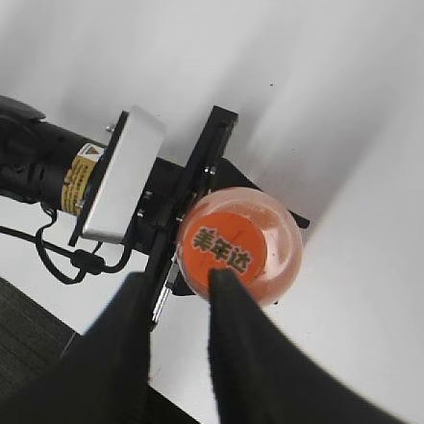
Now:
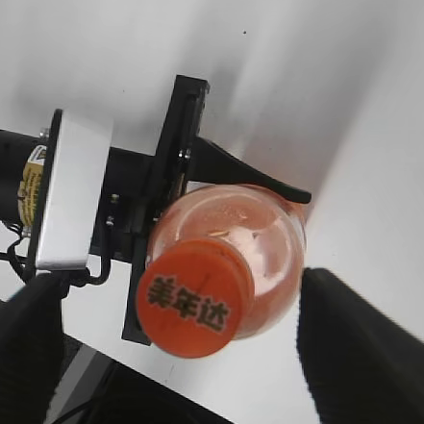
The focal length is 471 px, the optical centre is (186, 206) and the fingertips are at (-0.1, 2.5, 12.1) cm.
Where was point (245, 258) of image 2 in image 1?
[264, 235]
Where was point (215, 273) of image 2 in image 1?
[245, 231]
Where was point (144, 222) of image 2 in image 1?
[169, 219]
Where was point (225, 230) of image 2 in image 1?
[249, 214]
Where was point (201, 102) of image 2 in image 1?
[229, 131]
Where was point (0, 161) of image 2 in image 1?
[54, 150]
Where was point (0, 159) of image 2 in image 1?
[54, 148]
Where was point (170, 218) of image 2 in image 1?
[199, 210]
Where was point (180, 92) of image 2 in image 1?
[214, 120]
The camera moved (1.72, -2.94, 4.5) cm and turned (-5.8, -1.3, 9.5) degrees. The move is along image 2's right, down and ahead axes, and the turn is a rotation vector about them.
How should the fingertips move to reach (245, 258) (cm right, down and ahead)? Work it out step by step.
In image 1: (264, 235)
Lens distortion: small
Without the rotation = (264, 235) rotated by (5.8, 1.3, -9.5) degrees = (275, 173)
Parallax in y = 173 - 258 = -85 px
Pixels from centre = 173 - 206 = -33 px
Depth = (focal length * move down - pixels from centre * move ahead) / parallax = (471 * (-2.94) - (-33) * 4.5) / (-85) = (-1384.74 - (-148.5)) / (-85) = -1236.24 / (-85) = 14.5 cm
Right of the camera = (x - centre x) * depth / focal length = (245 - 186) * 14.5 / 471 = 1.8 cm
Down from the camera = (y - centre y) * depth / focal length = (258 - 206) * 14.5 / 471 = 1.6 cm
From the fingertips = (right, down, depth) - fingertips = (1.8, 1.6, 14.5) - (-0.1, 2.5, 12.1) = (1.9, -0.9, 2.4) cm
Would closing now pinch that exact spot? no
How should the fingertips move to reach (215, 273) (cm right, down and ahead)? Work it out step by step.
In image 1: (245, 231)
Lens distortion: small
Without the rotation = (245, 231) rotated by (5.8, 1.3, -9.5) degrees = (255, 172)
Parallax in y = 172 - 273 = -101 px
Pixels from centre = 172 - 206 = -34 px
Depth = (focal length * move down - pixels from centre * move ahead) / parallax = (471 * (-2.94) - (-34) * 4.5) / (-101) = (-1384.74 - (-153)) / (-101) = -1231.74 / (-101) = 12.2 cm
Right of the camera = (x - centre x) * depth / focal length = (215 - 186) * 12.2 / 471 = 0.8 cm
Down from the camera = (y - centre y) * depth / focal length = (273 - 206) * 12.2 / 471 = 1.7 cm
From the fingertips = (right, down, depth) - fingertips = (0.8, 1.7, 12.2) - (-0.1, 2.5, 12.1) = (0.9, -0.8, 0.1) cm
Would closing now pinch that exact spot? yes
